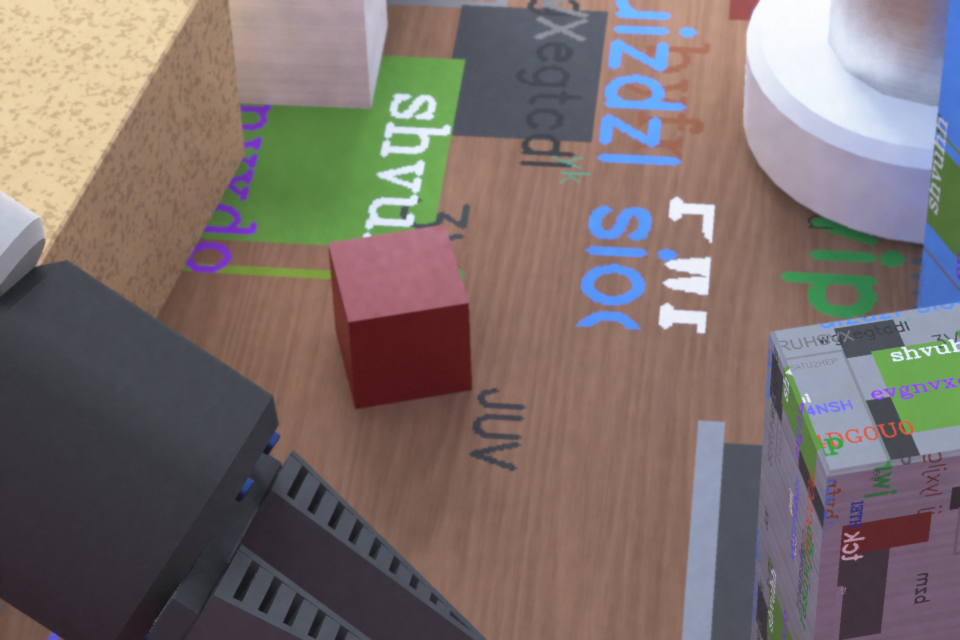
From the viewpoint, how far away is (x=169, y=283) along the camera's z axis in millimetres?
796

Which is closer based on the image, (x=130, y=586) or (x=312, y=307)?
(x=130, y=586)

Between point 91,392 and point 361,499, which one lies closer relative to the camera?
point 91,392

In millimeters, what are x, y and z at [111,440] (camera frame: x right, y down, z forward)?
(-68, 22, 525)

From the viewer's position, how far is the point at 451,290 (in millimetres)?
749

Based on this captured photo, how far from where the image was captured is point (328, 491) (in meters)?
0.61

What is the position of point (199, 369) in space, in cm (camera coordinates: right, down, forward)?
(-5.7, 1.0, 57.3)

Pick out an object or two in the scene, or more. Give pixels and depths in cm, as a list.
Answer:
- cube (401, 316): 74.4 cm

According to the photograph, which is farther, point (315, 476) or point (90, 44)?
point (90, 44)

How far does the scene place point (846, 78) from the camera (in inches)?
31.72

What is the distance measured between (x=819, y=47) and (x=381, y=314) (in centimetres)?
16.3

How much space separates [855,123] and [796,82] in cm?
2.4

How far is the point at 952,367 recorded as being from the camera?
51.9 centimetres

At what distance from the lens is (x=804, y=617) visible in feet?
1.76

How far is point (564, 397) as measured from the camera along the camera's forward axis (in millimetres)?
764

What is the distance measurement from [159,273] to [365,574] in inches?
8.69

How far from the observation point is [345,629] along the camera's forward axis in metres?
0.55

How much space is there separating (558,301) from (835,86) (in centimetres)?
10.0
